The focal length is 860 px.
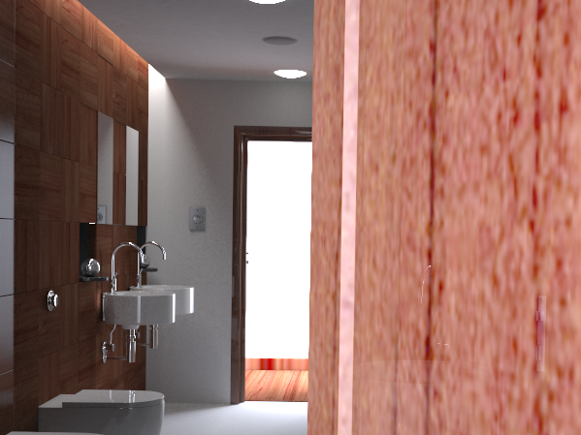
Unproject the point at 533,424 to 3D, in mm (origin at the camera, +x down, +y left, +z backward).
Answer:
(150, -176, -604)

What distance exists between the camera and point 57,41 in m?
3.75

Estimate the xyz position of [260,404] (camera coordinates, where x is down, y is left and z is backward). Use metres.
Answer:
(0.80, 0.13, -3.67)

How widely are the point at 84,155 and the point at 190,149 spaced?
0.45 m

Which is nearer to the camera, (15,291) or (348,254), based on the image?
(348,254)

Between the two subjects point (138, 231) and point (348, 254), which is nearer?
point (348, 254)

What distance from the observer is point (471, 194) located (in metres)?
0.69

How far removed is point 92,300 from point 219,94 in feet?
3.37

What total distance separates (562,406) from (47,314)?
340 centimetres

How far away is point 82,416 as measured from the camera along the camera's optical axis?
3.72 m

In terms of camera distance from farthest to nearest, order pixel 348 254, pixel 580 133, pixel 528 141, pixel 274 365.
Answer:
pixel 274 365 > pixel 348 254 > pixel 528 141 > pixel 580 133

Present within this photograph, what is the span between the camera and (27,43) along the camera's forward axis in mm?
3763

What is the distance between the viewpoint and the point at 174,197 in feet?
12.2

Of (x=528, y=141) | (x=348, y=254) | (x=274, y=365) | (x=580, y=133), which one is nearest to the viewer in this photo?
(x=580, y=133)

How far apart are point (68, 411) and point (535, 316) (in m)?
3.39

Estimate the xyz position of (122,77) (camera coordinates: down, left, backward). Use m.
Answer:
(-0.58, 0.70, -3.74)

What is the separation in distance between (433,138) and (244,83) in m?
3.01

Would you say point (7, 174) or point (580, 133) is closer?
point (580, 133)

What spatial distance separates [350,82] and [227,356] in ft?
9.47

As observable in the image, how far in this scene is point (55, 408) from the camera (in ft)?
12.2

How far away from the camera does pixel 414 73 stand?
784 millimetres

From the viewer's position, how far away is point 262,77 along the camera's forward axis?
370cm

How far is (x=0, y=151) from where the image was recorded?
11.8 feet
